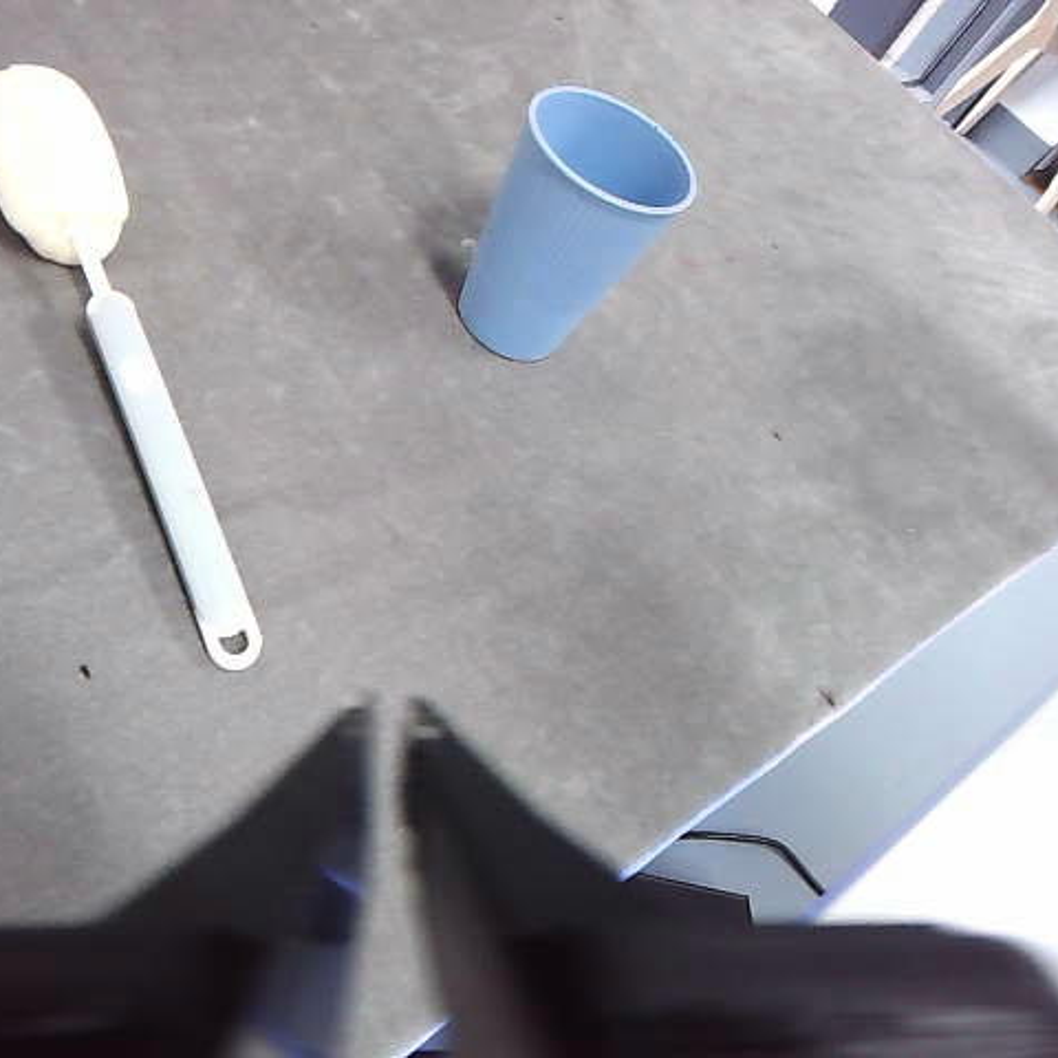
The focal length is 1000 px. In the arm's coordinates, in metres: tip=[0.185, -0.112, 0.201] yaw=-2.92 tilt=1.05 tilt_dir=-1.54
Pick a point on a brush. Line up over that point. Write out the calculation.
Brush: pixel (164, 463)
Going straight down, the gripper lands at: (166, 1039)
Gap right in the image ~ -0.029 m
Gap up in the image ~ 0.190 m
Image right, in the arm's axes = (cos(yaw), sin(yaw)) = (cos(-2.92), sin(-2.92)) = (-0.976, -0.220)
Image up, in the arm's axes = (-sin(yaw), cos(yaw)) = (0.220, -0.976)
Move = gap right * image right + gap up * image up = -0.029 * (-0.976, -0.220) + 0.190 * (0.220, -0.976) = (0.070, -0.179) m
New position = tip + move = (0.185, -0.112) + (0.070, -0.179) = (0.255, -0.291) m
Distance to move = sqrt(0.070**2 + (-0.179)**2) = 0.192 m
Lined up already (within 0.02 m)? 0.192 >= 0.02, so no
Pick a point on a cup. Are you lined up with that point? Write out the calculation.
Cup: pixel (571, 221)
Going straight down, the gripper lands at: (166, 1039)
Gap right in the image ~ 0.119 m
Gap up in the image ~ 0.309 m
Image right, in the arm's axes = (cos(yaw), sin(yaw)) = (cos(-2.92), sin(-2.92)) = (-0.976, -0.220)
Image up, in the arm's axes = (-sin(yaw), cos(yaw)) = (0.220, -0.976)
Move = gap right * image right + gap up * image up = 0.119 * (-0.976, -0.220) + 0.309 * (0.220, -0.976) = (-0.048, -0.328) m
New position = tip + move = (0.185, -0.112) + (-0.048, -0.328) = (0.137, -0.440) m
Distance to move = sqrt((-0.048)**2 + (-0.328)**2) = 0.331 m
Lined up (within 0.02 m)? 0.331 >= 0.02, so no
